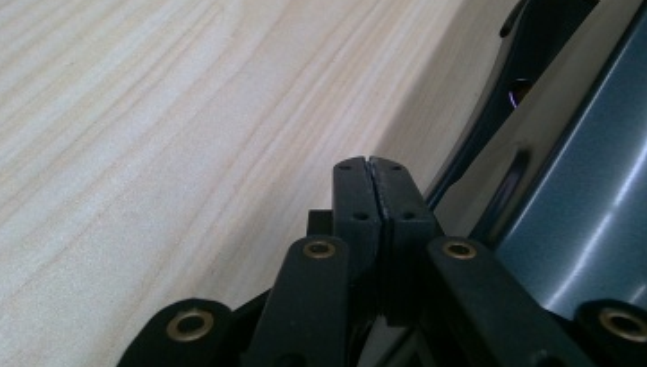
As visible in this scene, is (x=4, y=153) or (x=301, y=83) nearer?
(x=4, y=153)

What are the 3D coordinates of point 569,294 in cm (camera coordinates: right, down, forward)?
(4.9, 2.2, 7.5)

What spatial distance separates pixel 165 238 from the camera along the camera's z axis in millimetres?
119

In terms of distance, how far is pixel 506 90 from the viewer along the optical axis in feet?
0.537

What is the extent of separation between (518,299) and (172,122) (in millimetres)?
117

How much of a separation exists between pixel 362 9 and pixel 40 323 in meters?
0.162

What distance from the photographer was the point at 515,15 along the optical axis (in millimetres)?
188

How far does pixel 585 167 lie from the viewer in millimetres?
78

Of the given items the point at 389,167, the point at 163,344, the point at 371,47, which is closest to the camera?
the point at 163,344

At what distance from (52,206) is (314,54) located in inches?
4.09

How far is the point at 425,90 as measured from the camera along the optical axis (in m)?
0.163

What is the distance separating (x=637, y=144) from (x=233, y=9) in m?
0.142

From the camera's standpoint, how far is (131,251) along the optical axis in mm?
116

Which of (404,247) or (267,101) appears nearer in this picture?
(404,247)

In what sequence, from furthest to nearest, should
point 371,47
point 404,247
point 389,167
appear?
1. point 371,47
2. point 389,167
3. point 404,247

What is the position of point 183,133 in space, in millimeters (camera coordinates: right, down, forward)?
(-47, -17, 133)

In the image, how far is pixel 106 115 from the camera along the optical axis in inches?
5.11

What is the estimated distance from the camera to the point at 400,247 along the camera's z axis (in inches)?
3.09

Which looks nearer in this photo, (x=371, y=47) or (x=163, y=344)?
(x=163, y=344)

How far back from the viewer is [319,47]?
159 millimetres

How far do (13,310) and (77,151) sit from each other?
0.048 m

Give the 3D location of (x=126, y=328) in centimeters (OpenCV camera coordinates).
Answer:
(-5.4, 4.0, 10.8)

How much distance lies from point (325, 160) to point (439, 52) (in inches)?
3.12
